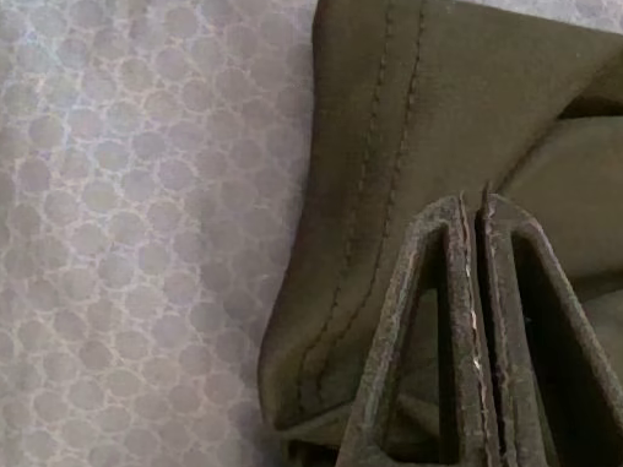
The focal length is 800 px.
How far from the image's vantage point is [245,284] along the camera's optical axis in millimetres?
175

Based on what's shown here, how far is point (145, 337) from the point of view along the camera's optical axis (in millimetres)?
172

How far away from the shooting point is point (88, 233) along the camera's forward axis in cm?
16.9

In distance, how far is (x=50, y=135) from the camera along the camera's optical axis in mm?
169

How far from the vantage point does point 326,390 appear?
0.177 m

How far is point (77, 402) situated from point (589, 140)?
0.424 ft

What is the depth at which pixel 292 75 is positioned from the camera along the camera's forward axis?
0.175 meters

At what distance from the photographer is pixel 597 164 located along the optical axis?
7.34 inches

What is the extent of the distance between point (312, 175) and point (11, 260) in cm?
6.4

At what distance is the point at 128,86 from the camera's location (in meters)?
0.172

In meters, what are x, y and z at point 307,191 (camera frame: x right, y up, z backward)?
(-0.001, 0.009, -0.175)

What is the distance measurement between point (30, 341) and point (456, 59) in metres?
0.108

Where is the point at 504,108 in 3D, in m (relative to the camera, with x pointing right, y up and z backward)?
(0.043, 0.028, -0.176)

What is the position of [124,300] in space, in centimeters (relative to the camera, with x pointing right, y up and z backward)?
(-3.8, -1.4, -17.0)

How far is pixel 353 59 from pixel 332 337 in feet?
0.197

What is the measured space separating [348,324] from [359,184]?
30 millimetres

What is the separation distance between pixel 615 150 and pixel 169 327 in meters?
0.111

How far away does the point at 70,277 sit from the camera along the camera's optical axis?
0.169m
